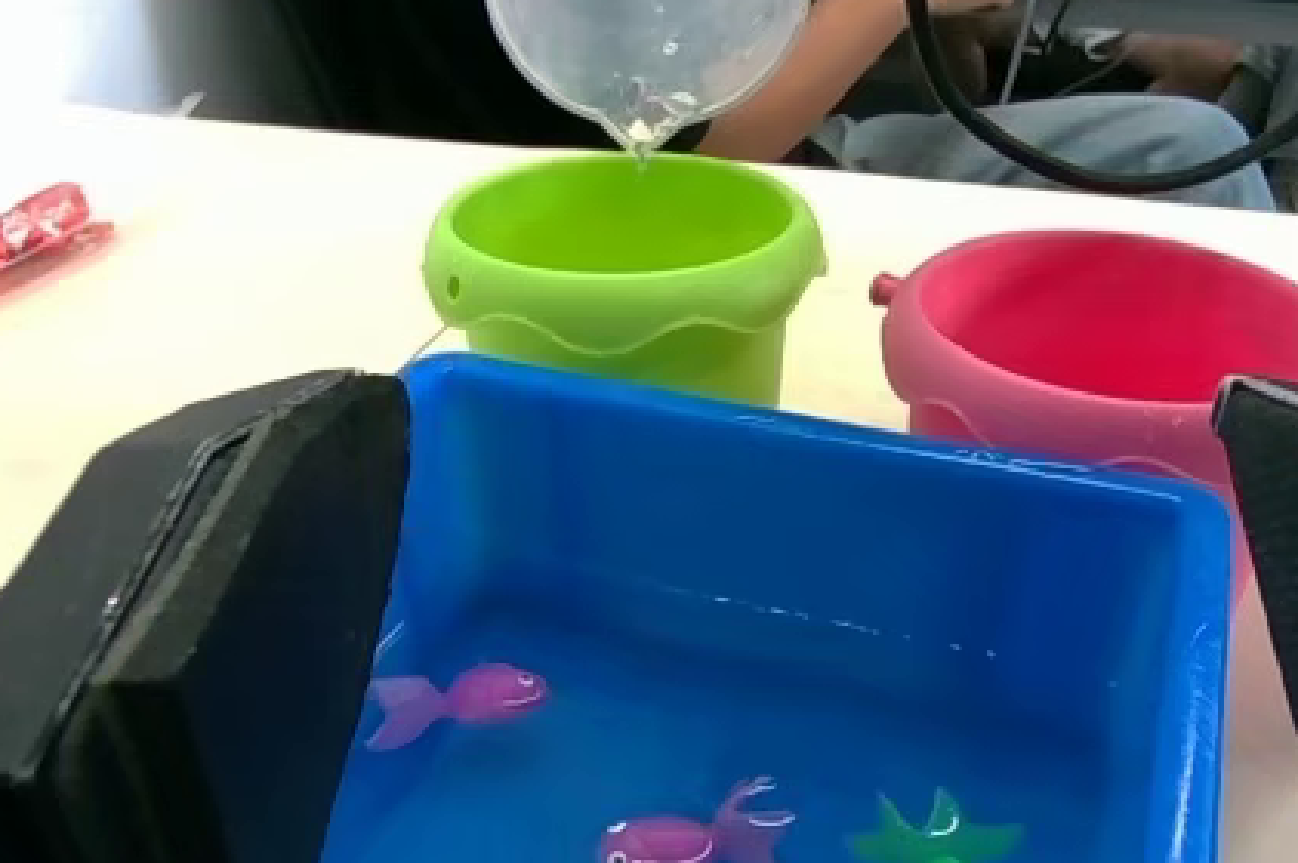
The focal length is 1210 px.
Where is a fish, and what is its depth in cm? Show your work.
Location: (664, 855)
Edge pixels: (606, 833), (778, 838)
Size in pixels = √((778 − 606)² + (838 − 833)²) = 172 px
Physical size ≈ 3.6 cm
Distance from the camera = focal length × physical size / size in pixels = 1210 × 3.6 / 172 = 25.3 cm
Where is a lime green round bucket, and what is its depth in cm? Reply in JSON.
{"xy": [682, 306], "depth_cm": 31.3}
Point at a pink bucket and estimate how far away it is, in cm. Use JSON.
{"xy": [1089, 346], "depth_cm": 35.1}
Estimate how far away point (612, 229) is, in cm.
40.3
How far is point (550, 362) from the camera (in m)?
0.316
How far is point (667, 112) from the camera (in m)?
0.377
